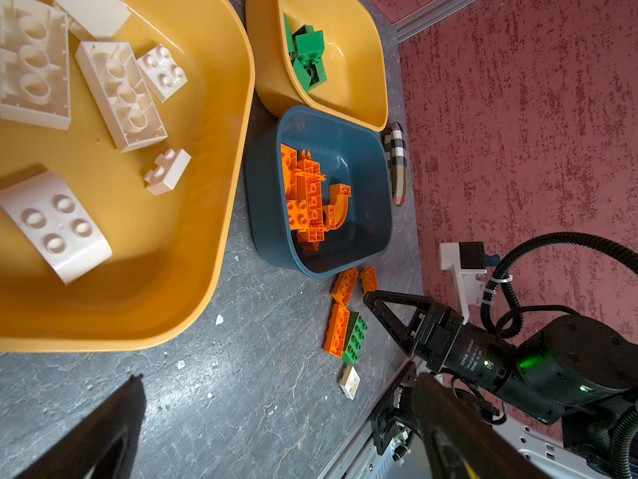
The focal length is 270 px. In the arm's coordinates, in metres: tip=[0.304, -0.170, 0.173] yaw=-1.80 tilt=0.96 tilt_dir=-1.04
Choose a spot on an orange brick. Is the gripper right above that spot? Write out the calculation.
Orange brick: pixel (340, 314)
Spot straight below the gripper: (163, 341)
Gap right in the picture: about 0.287 m
Gap up in the picture: about -0.019 m, after correcting for the viewing angle (in raw pixels, the point is above the landing spot)
Picture right, in the arm's axes = (cos(yaw), sin(yaw)) = (cos(-1.80), sin(-1.80)) = (-0.227, -0.974)
Picture up, in the arm's axes = (-sin(yaw), cos(yaw)) = (0.974, -0.227)
Move = gap right * picture right + gap up * picture up = 0.287 * (-0.227, -0.974) + (-0.019) * (0.974, -0.227) = (-0.084, -0.275) m
New position = tip + move = (0.304, -0.170) + (-0.084, -0.275) = (0.220, -0.445) m
Length of the move = sqrt((-0.084)^2 + (-0.275)^2) = 0.288 m
Lined up (within 0.02 m)? 0.288 >= 0.02, so no
